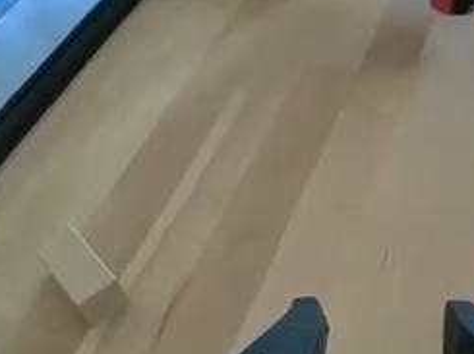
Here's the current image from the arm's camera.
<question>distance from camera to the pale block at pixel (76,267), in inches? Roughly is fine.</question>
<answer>16 inches</answer>
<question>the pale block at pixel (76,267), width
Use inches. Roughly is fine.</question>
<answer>1 inch</answer>
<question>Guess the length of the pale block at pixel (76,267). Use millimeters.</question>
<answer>66 millimeters</answer>
